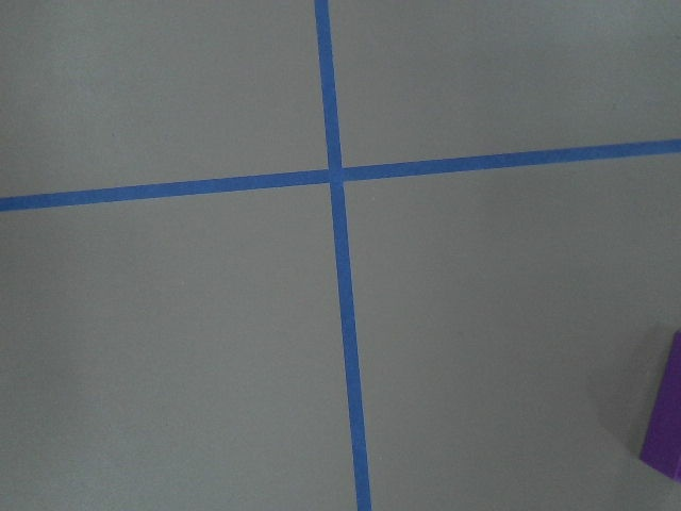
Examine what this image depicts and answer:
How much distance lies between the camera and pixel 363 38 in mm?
359

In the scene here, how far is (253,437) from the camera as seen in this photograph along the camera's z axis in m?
0.348

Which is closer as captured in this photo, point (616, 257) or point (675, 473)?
point (675, 473)

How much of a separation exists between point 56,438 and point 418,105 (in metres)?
0.350

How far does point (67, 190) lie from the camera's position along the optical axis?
35.5 centimetres

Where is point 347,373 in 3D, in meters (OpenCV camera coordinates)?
(0.005, 0.081, 0.350)

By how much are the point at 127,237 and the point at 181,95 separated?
11.0cm

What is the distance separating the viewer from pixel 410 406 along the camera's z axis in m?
0.349

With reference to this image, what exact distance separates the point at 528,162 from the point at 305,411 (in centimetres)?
23.8

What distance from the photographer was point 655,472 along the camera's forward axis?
1.143 ft

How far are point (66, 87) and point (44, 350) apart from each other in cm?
19.0

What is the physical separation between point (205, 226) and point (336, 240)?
9.4cm

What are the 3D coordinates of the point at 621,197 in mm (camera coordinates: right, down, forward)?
(201, -44, 355)

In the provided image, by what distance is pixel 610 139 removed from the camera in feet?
1.168

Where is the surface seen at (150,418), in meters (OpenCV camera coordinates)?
(-0.134, 0.113, 0.349)

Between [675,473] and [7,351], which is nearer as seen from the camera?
[675,473]

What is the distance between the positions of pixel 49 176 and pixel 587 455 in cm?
43.2

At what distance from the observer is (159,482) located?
1.140ft

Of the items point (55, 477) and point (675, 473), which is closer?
point (675, 473)

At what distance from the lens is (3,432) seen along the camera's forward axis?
34.9cm

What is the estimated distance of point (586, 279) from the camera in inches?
13.87
